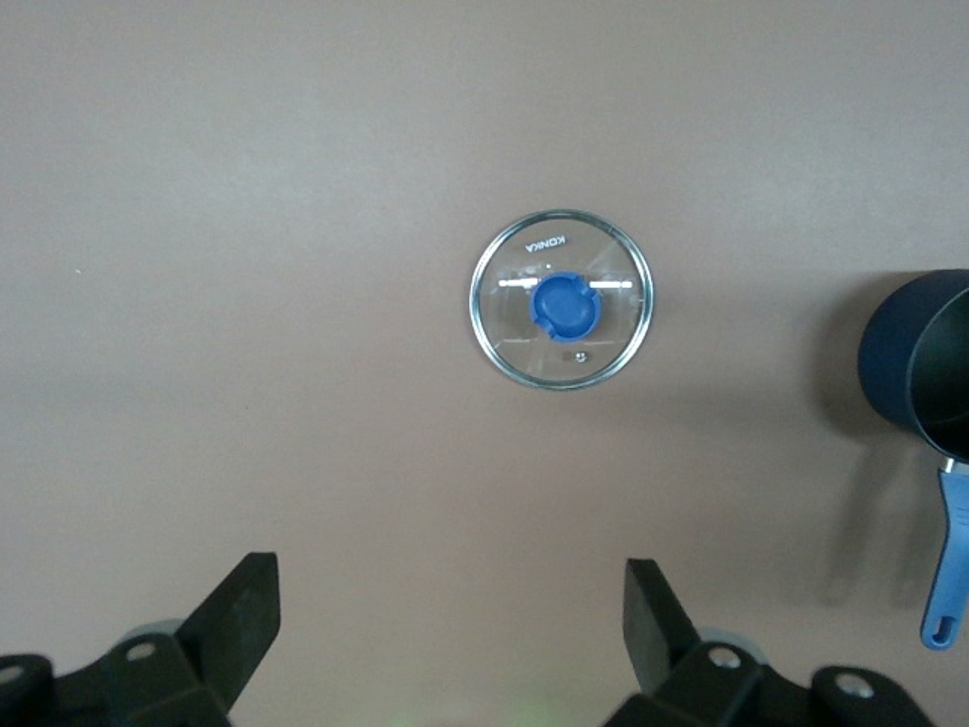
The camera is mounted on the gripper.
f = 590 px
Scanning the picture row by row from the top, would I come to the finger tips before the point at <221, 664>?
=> yes
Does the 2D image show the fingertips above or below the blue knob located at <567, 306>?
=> below
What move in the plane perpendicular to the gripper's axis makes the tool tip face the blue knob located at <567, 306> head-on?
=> 7.7 cm right, 8.6 cm up
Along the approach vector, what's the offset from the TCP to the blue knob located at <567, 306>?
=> 35.2 cm
